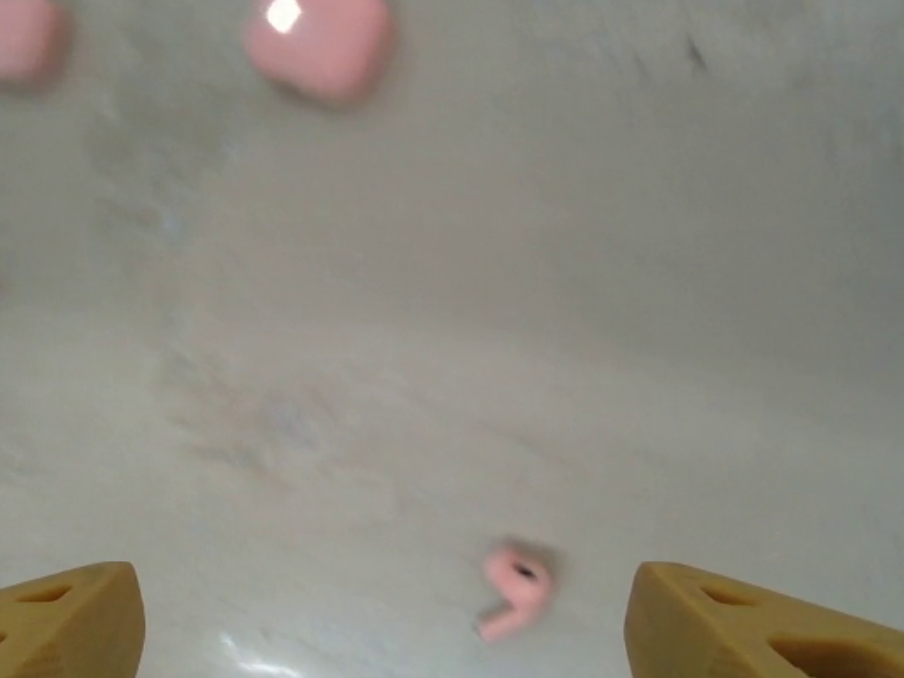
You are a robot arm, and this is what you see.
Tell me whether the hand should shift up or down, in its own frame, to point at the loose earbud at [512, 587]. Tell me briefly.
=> You'd move down.
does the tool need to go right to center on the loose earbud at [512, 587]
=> yes
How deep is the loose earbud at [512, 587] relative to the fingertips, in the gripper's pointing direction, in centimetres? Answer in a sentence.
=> The approach depth from the fingertips to the loose earbud at [512, 587] is about 8.6 cm.
